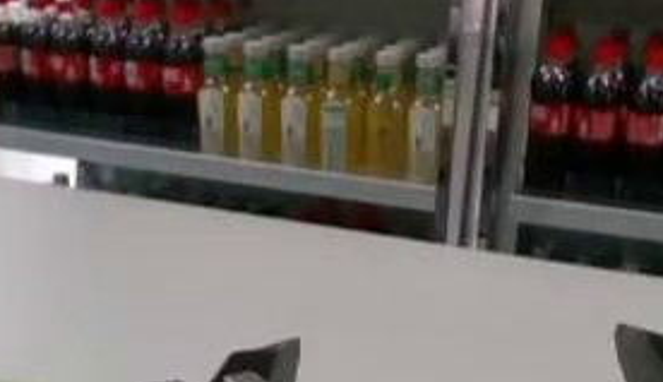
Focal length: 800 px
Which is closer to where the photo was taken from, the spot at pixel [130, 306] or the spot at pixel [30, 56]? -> the spot at pixel [130, 306]
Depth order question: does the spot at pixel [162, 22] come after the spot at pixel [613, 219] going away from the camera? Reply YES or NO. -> YES
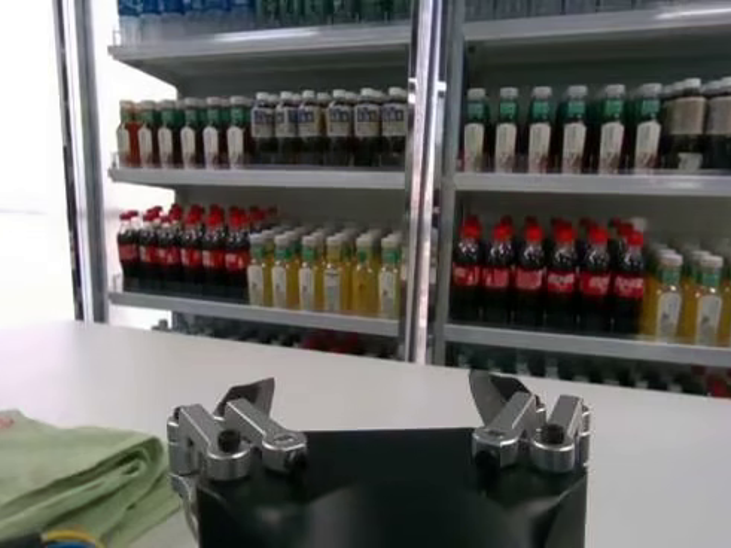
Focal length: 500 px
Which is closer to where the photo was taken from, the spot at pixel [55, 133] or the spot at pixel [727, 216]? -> the spot at pixel [727, 216]
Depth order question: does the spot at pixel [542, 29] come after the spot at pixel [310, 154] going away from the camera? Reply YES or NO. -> NO
